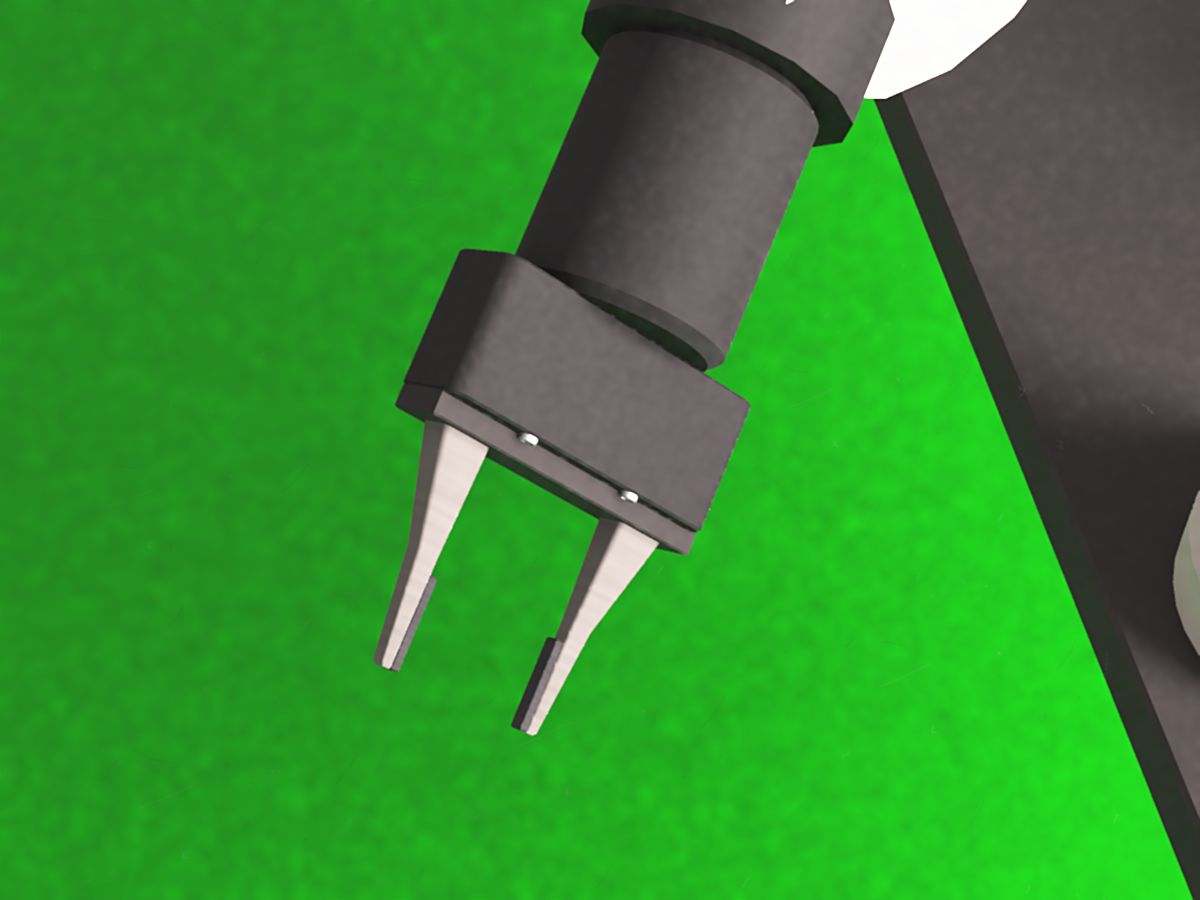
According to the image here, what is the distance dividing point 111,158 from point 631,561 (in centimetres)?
183.3

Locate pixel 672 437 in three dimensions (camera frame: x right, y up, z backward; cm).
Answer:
(1.7, 0.3, -57.4)

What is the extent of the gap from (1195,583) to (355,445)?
1.333 meters

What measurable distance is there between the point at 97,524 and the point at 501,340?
61.70 inches

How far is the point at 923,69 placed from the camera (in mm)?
603

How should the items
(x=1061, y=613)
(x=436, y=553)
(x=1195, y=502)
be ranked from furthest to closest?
1. (x=1061, y=613)
2. (x=1195, y=502)
3. (x=436, y=553)

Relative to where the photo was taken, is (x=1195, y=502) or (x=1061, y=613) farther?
(x=1061, y=613)

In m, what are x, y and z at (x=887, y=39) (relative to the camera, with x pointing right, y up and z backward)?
(0.069, 0.099, -0.581)

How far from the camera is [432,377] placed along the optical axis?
541 mm

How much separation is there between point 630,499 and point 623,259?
2.32 inches

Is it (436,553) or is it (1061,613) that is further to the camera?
(1061,613)

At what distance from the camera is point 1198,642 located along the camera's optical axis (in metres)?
0.854

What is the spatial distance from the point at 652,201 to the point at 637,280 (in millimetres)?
19

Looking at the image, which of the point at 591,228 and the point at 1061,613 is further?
the point at 1061,613

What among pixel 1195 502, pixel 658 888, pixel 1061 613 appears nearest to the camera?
pixel 1195 502

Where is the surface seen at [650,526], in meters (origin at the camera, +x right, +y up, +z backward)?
(0.012, -0.018, -0.578)

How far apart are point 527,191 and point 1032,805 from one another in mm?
784

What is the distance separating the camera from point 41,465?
208.8 centimetres

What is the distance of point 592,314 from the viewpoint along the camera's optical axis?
0.554 metres

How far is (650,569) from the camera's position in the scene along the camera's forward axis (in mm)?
2035

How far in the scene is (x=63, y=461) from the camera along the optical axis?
2.091 m

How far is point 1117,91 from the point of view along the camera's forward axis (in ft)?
3.424

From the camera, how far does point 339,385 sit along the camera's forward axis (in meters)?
2.153
